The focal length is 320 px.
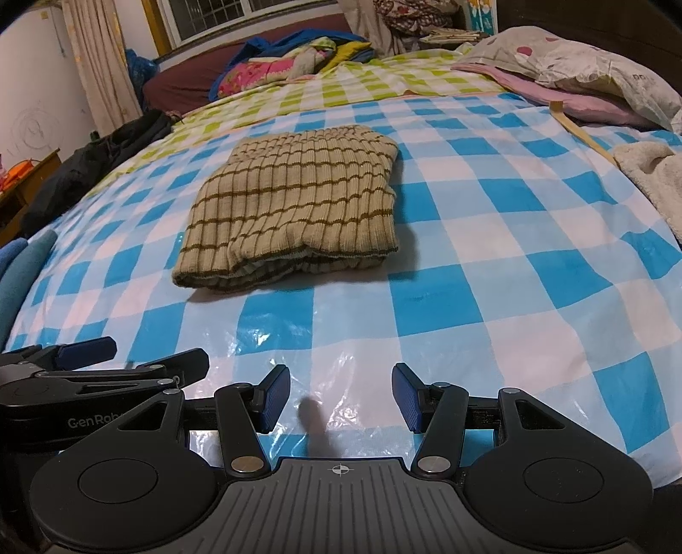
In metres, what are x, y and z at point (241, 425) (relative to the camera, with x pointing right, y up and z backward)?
(-0.025, -0.032, -0.071)

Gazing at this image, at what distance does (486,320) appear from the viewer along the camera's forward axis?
18.5cm

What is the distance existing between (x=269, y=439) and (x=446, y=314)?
131 millimetres

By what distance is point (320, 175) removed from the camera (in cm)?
25.8

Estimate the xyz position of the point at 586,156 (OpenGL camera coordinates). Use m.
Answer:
(0.314, 0.178, -0.289)

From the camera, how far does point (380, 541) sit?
0.124ft

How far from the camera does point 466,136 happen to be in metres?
0.369

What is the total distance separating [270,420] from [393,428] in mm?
85

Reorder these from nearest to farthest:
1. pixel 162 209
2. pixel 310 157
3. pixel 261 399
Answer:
1. pixel 261 399
2. pixel 310 157
3. pixel 162 209

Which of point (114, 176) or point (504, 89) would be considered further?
point (114, 176)

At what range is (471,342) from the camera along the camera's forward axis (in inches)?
6.99

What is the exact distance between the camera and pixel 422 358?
0.584 feet

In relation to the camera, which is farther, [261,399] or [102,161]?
[102,161]

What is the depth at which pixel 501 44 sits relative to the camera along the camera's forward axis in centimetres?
55.8

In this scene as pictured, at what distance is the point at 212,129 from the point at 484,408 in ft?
2.835

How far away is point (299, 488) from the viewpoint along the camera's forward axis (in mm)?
50

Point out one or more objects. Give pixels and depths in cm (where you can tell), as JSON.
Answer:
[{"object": "wooden table", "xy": [30, 179]}, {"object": "striped knit garment", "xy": [298, 200], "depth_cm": 24.8}, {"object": "blue checked plastic sheet", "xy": [511, 255], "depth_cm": 21.8}, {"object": "blue cloth", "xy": [21, 268]}]

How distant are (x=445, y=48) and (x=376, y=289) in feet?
5.163
